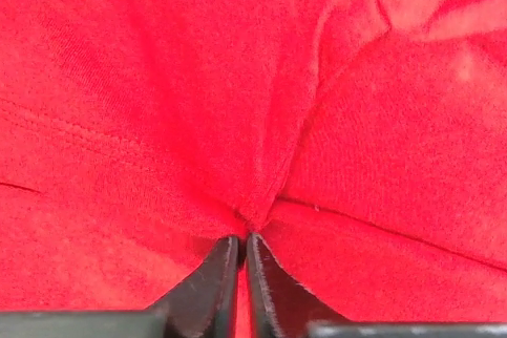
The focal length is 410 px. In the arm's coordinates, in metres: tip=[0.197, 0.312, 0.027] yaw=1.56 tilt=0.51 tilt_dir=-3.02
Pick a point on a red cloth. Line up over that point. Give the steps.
Red cloth: pixel (122, 103)
Where the gripper would land: (243, 232)
Error right in the image ≈ -0.043 m
Error up in the image ≈ 0.048 m
Image right, in the arm's axes = (cos(yaw), sin(yaw)) = (cos(1.56), sin(1.56)) = (0.011, 1.000)
Image up, in the arm's axes = (-sin(yaw), cos(yaw)) = (-1.000, 0.011)
Move = error right * image right + error up * image up = -0.043 * (0.011, 1.000) + 0.048 * (-1.000, 0.011) = (-0.048, -0.042) m
Goal = tip + move = (0.197, 0.312) + (-0.048, -0.042) = (0.149, 0.270) m
Length of the move = sqrt((-0.048)^2 + (-0.042)^2) = 0.064 m
Already lined up (within 0.02 m)? 0.064 >= 0.02, so no
